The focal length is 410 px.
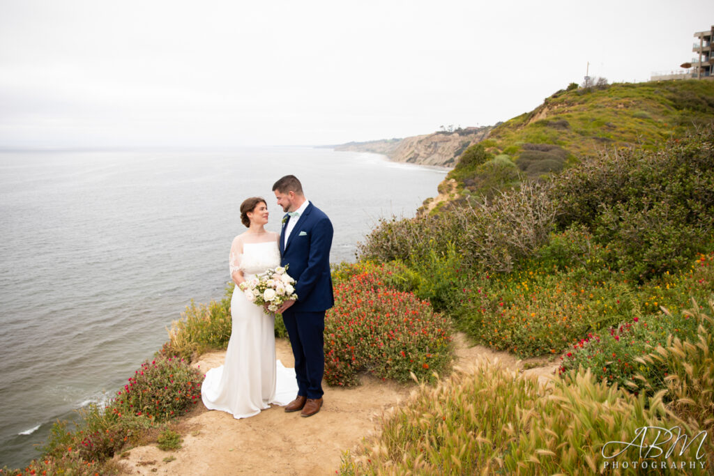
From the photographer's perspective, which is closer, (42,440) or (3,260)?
(42,440)

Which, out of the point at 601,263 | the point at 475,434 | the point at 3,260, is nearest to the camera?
the point at 475,434

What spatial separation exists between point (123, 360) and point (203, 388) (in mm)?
8243

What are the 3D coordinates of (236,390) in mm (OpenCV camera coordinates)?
(-1794, 2265, 6094)

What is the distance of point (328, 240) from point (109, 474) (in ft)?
11.9

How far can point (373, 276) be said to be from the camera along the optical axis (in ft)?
30.1

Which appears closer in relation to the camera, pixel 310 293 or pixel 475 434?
pixel 475 434

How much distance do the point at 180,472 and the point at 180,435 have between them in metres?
0.86

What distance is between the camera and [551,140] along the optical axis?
2917cm

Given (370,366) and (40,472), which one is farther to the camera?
(370,366)

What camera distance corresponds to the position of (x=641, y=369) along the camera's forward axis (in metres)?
4.15

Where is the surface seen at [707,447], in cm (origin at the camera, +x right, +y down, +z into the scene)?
(243, 145, 284)

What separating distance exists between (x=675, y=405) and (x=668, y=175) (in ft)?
26.4

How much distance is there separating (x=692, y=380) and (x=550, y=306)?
12.6ft

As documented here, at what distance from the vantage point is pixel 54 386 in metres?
11.8

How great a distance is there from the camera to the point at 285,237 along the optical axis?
19.1ft

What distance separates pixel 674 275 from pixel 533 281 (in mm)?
2394

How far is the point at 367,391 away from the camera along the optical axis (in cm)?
646

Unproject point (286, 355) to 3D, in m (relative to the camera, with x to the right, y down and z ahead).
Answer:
(-1.40, 2.36, 8.21)

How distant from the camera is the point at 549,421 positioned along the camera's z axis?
2.89 metres

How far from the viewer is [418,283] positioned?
9312 mm

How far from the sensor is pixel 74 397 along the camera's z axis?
36.4ft

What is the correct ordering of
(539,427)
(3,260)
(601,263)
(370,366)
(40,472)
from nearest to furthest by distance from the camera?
(539,427) → (40,472) → (370,366) → (601,263) → (3,260)
